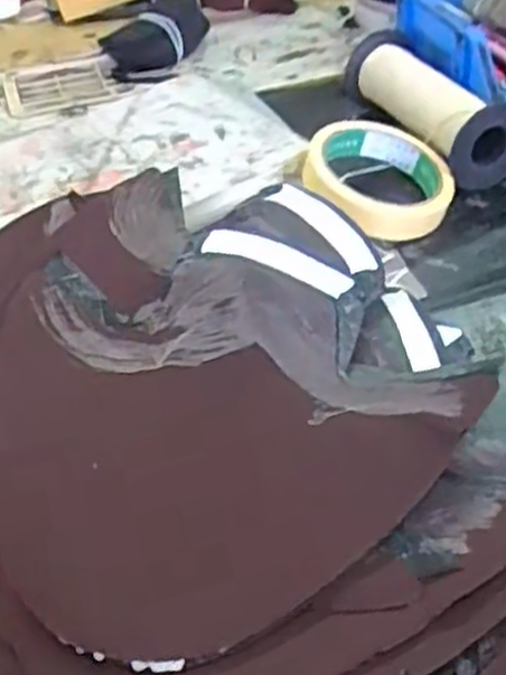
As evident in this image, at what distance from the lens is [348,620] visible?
10.74 inches

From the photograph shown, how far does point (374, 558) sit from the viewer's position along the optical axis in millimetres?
285

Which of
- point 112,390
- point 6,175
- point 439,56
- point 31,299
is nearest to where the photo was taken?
point 112,390

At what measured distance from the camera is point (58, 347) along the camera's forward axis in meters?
0.35

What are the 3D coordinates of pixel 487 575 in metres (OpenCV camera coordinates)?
(0.082, 0.084, 0.276)

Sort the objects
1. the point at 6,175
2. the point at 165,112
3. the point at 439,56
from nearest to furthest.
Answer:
the point at 6,175 < the point at 165,112 < the point at 439,56

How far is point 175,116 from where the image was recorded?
0.59m

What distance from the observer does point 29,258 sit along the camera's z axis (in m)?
0.40

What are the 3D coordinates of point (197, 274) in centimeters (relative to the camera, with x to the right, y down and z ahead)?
(-2.5, -2.8, 36.8)

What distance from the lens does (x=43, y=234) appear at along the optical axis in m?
0.42

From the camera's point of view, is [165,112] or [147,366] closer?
[147,366]

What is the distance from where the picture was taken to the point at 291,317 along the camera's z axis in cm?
35.3

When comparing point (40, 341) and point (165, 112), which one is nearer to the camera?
point (40, 341)

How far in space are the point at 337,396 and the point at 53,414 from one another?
0.12 meters

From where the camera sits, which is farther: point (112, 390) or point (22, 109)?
point (22, 109)

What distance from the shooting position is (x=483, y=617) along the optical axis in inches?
10.51

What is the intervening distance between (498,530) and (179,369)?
0.14 metres

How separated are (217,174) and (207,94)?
0.372 feet

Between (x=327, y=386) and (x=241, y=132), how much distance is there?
276 millimetres

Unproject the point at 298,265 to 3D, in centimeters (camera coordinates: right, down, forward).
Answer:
(2.1, -3.2, 36.6)

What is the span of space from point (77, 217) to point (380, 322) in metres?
0.17

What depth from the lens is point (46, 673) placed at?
0.928 feet

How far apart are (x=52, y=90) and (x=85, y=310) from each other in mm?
392
